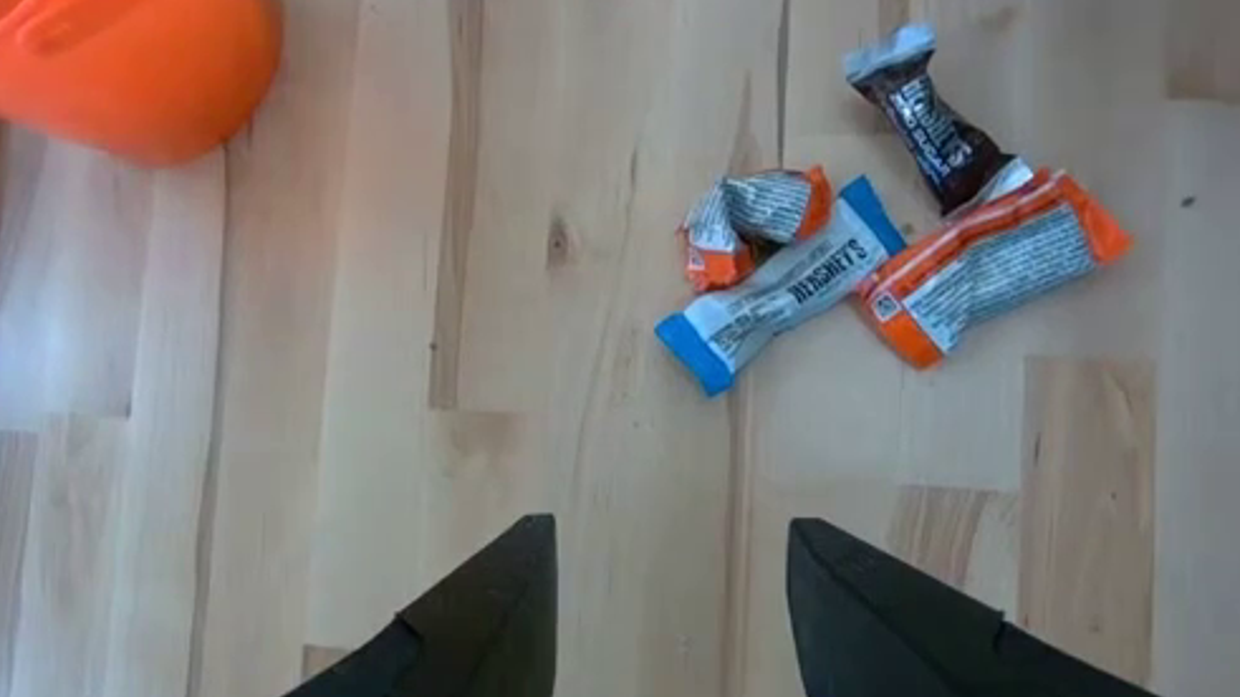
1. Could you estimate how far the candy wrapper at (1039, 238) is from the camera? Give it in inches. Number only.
10.8
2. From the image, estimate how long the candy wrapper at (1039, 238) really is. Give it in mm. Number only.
82
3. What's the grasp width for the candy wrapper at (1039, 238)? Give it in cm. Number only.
3.5
